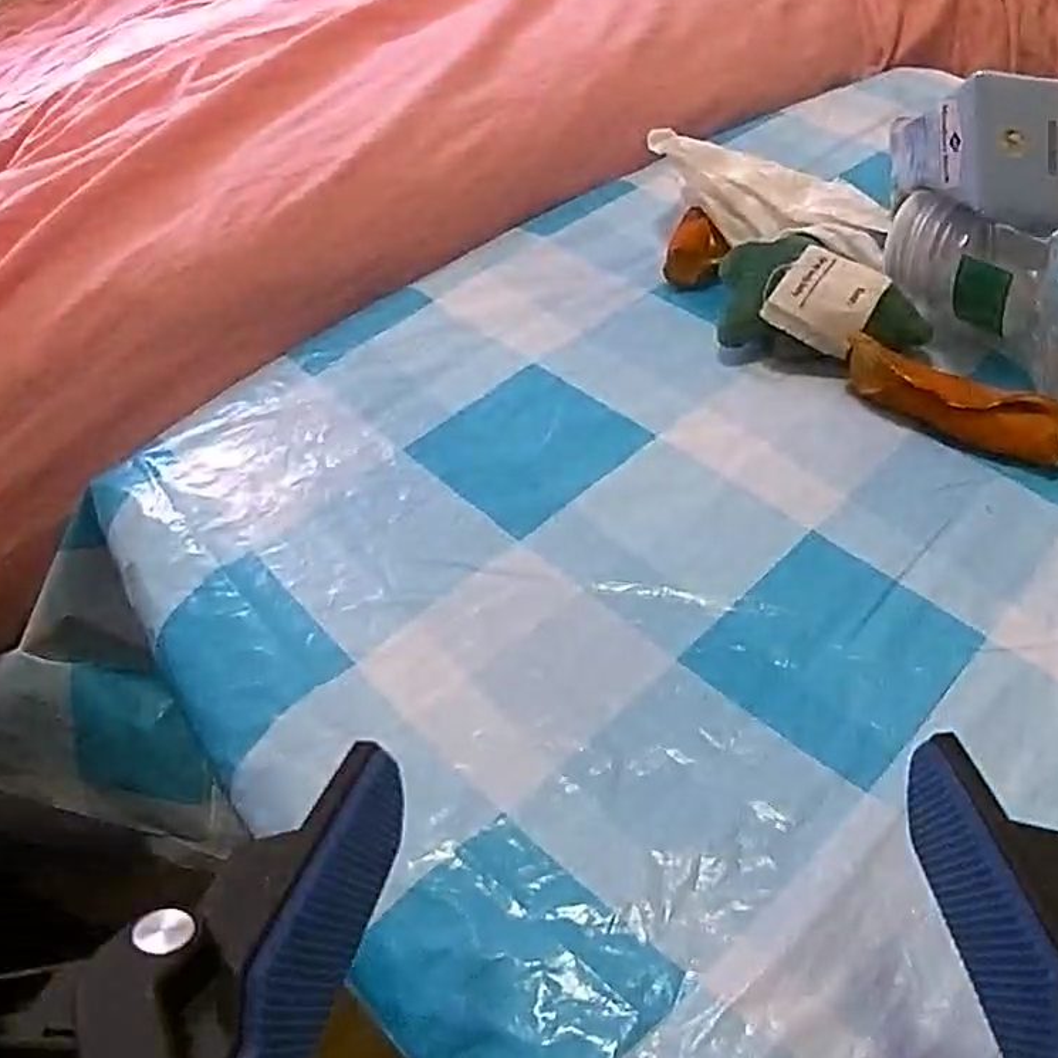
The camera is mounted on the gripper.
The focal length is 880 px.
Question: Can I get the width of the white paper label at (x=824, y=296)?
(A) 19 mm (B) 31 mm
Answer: (B)

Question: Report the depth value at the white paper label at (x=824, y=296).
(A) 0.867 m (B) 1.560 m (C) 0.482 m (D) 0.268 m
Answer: (D)

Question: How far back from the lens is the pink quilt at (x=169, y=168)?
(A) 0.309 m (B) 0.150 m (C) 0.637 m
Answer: (A)

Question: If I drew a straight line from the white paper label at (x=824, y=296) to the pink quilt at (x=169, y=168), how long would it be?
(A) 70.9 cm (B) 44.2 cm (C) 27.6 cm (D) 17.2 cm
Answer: (C)

